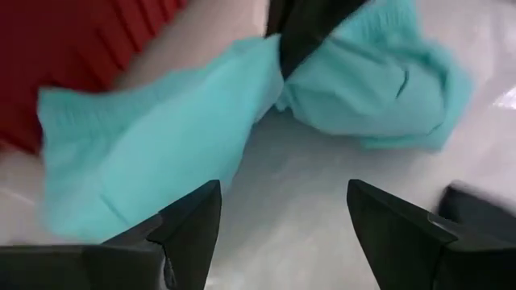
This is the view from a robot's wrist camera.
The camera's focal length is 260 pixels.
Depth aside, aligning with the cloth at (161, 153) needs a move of 6.6 cm to the left and 0.2 cm up.
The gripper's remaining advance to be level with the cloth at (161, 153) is 4.2 cm.
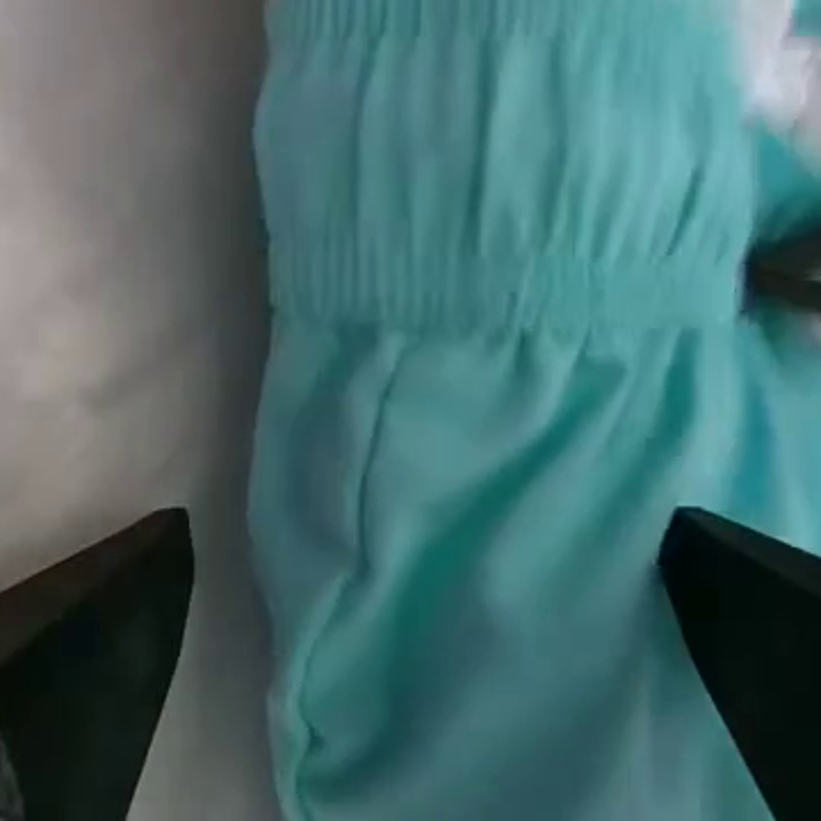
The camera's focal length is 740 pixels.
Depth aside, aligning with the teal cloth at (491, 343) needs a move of 0.9 cm to the right and 2.9 cm up.
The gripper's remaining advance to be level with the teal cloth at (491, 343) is 0.6 cm.
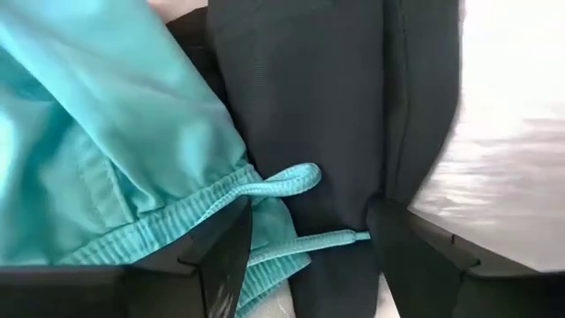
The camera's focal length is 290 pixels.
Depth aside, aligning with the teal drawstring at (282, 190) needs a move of 1.1 cm to the left and 0.9 cm up.
